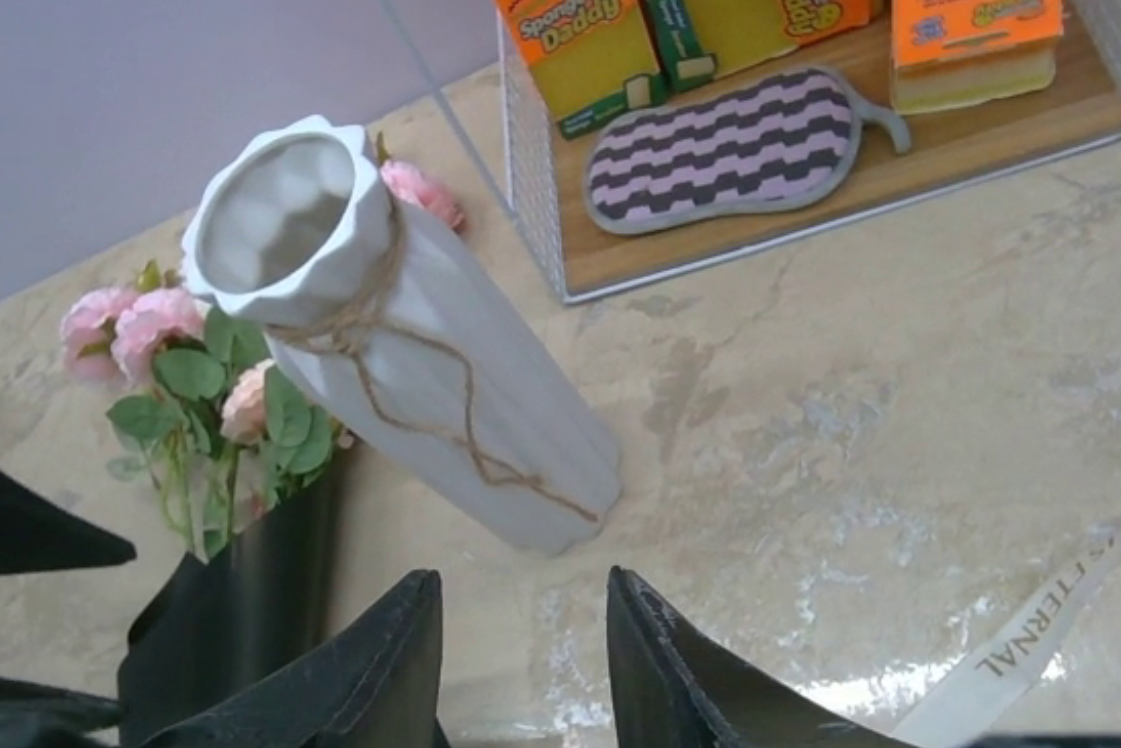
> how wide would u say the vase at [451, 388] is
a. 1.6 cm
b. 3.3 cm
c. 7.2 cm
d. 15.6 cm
c
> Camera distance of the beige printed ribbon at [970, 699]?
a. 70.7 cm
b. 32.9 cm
b
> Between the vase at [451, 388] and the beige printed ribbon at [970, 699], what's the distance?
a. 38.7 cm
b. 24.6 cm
b
